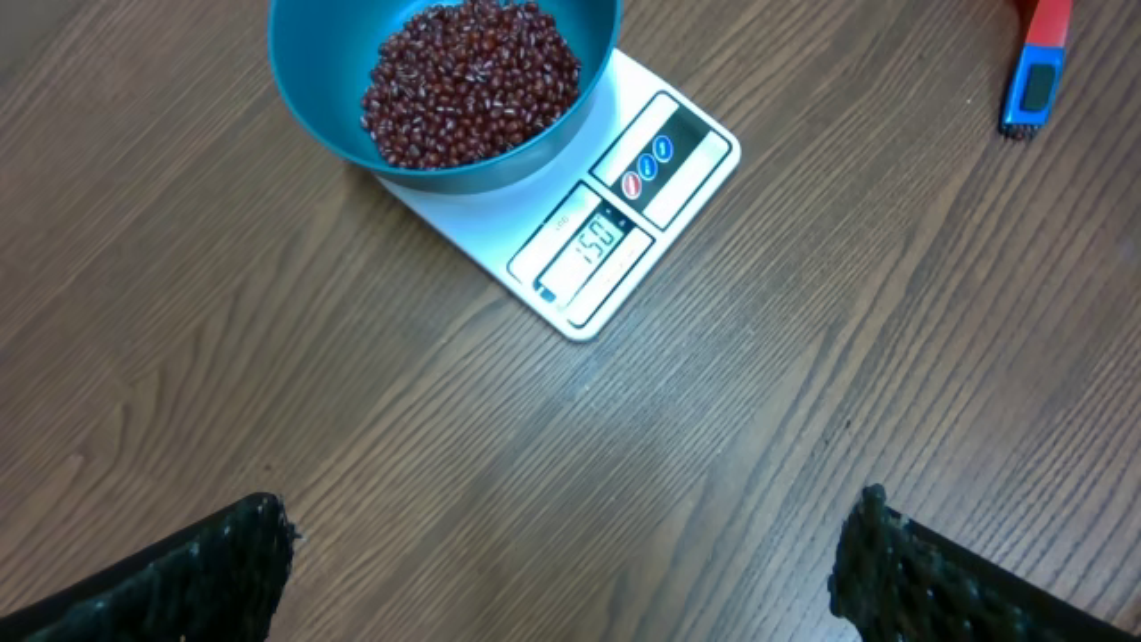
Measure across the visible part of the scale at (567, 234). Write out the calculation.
Physical span ≈ 15.2 cm
Edge pixels: (483, 266), (647, 68)
Apparent span = sqrt((647 - 483)^2 + (266 - 68)^2) = 257 px
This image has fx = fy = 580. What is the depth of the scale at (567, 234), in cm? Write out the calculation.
Distance = focal length * physical span / apparent span = 580 * 15.2 / 257 = 34.3 cm
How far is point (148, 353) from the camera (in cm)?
35.3
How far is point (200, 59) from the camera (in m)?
0.395
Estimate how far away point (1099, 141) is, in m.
0.334
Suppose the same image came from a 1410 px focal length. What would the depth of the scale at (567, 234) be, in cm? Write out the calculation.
Distance = focal length * physical span / apparent span = 1410 * 15.2 / 257 = 83.4 cm
